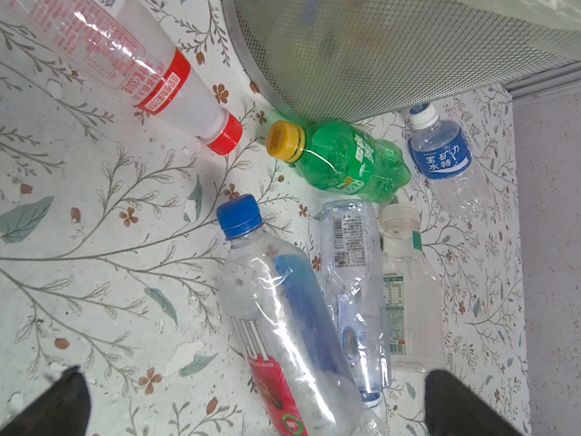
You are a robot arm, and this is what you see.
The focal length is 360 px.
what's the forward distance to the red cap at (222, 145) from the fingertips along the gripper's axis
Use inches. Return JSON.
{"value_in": 7.5}

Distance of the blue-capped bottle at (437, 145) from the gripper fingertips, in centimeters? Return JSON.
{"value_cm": 42.5}

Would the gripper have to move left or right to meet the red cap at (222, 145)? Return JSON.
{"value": "left"}

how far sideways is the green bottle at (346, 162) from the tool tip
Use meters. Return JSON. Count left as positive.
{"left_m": -0.069}

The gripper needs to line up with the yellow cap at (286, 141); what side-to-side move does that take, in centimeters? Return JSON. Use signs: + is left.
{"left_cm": -1.5}

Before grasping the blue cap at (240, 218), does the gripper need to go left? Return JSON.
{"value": true}

